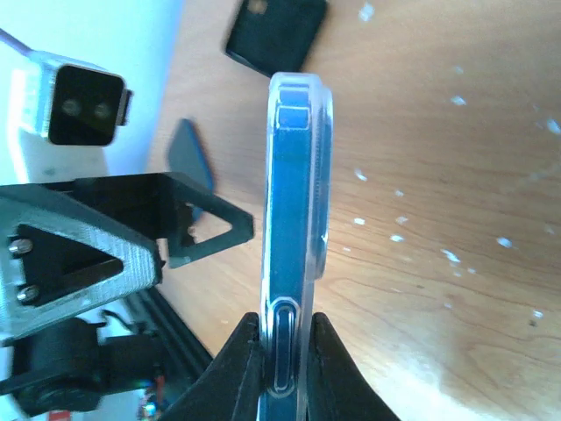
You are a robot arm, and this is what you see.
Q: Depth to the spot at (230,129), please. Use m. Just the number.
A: 0.38
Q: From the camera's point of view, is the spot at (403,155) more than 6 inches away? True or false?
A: true
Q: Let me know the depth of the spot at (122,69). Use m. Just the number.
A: 0.60
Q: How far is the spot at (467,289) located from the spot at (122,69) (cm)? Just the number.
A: 64
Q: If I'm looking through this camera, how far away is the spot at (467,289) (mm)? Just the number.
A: 170
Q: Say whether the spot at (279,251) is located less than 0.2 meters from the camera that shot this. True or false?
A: true
